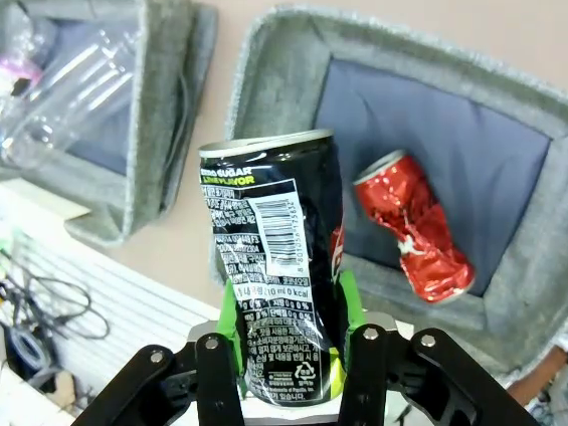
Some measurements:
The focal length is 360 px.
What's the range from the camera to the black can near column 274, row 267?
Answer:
5.2in
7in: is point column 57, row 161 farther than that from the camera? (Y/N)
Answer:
Y
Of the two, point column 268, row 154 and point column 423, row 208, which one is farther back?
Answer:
point column 423, row 208
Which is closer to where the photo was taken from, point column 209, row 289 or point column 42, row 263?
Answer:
point column 209, row 289
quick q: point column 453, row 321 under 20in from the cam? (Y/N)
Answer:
Y
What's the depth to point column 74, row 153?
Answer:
14.8in
